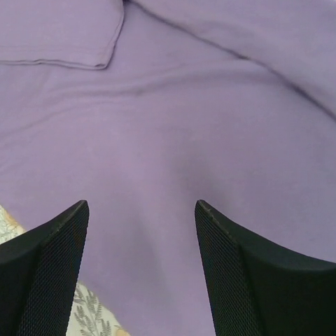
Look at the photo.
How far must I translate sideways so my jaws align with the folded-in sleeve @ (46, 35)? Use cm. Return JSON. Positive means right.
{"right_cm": -12}
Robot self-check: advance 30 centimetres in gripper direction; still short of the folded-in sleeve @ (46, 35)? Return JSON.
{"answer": false}
